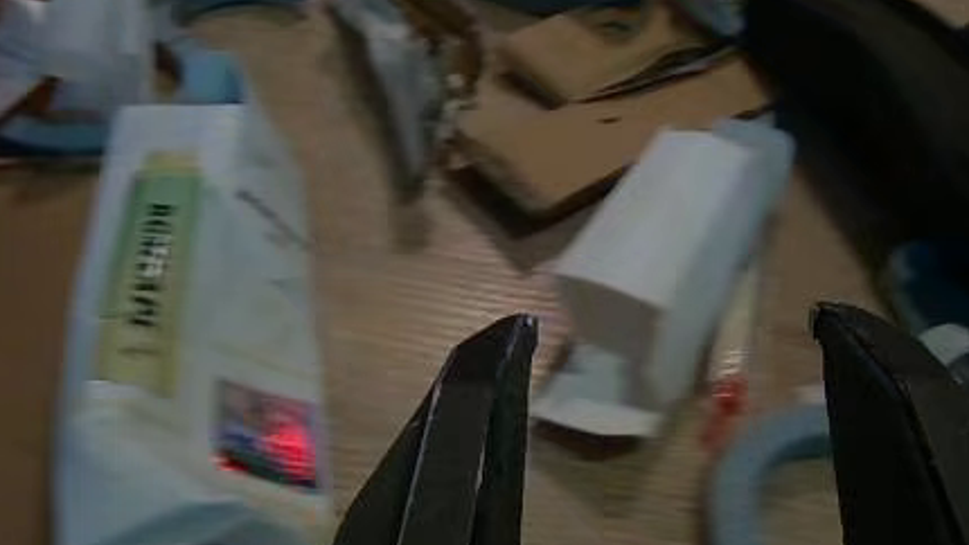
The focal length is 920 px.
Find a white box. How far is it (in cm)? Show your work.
Pixel: (672, 251)
Edges: (579, 237), (724, 304)
Size in pixels = sqrt((724 - 579)^2 + (304 - 237)^2) = 160 px
Real size: about 4.4 cm
Distance = focal length * real size / size in pixels = 920 * 4.4 / 160 = 25.3 cm
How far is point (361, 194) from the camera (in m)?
0.269
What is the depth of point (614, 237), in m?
0.237
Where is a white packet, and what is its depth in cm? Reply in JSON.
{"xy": [179, 352], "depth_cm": 18.4}
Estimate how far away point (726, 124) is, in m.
0.295
